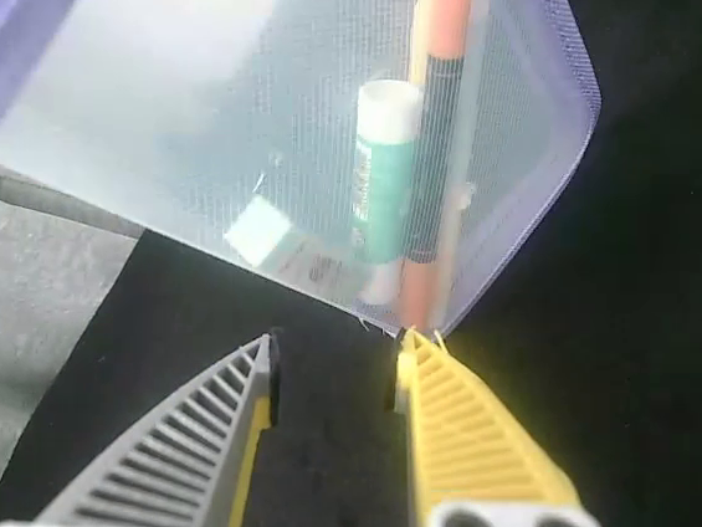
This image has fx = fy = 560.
Quick one: depth of the surface at x=614, y=494 in cm? Return JSON.
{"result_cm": 19.6}

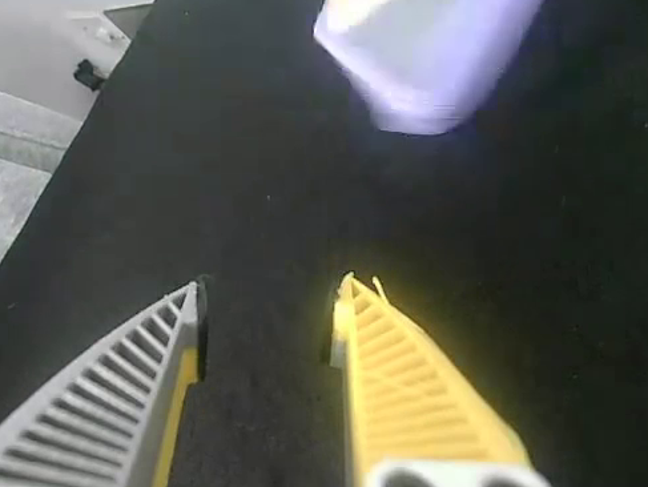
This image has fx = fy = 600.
Quick one: depth of the surface at x=519, y=131 in cm? Return JSON.
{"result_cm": 26.6}

